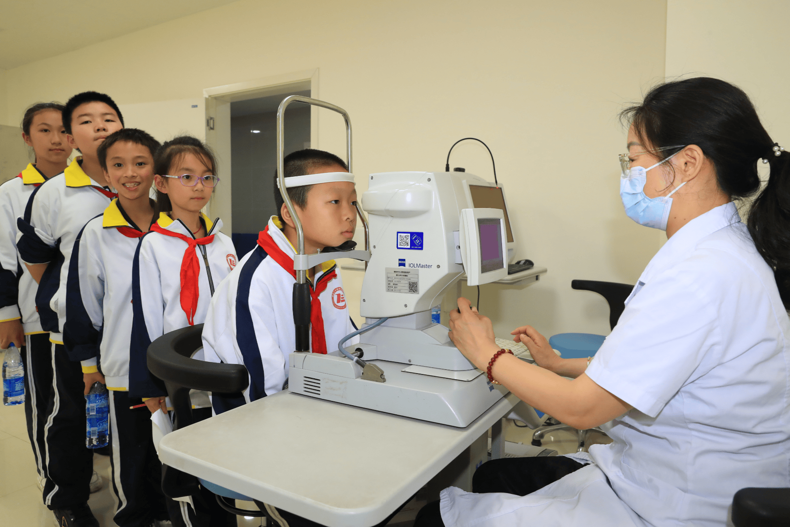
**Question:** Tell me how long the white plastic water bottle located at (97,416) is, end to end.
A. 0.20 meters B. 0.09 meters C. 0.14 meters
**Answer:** A

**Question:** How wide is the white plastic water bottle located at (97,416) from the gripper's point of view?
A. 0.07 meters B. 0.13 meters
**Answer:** A

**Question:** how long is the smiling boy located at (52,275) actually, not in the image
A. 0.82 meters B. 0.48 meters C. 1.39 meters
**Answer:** C

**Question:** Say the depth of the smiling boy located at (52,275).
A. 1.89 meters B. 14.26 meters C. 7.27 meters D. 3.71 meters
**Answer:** A

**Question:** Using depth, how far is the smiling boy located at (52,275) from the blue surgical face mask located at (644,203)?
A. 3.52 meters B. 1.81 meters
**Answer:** B

